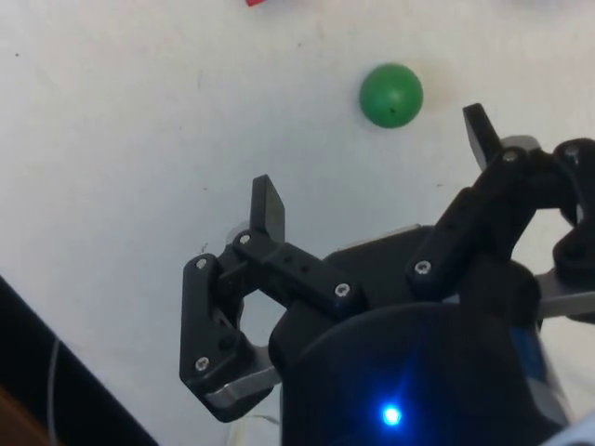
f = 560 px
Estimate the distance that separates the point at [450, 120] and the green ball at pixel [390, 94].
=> roughly 2.9 inches
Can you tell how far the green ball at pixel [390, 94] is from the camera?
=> roughly 15.1 inches
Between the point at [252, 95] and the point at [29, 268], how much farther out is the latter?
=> roughly 5.9 inches
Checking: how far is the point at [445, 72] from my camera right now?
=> roughly 16.1 inches
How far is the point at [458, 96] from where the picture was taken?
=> roughly 16.5 inches
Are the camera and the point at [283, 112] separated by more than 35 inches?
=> no
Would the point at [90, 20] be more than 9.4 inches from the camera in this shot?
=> yes
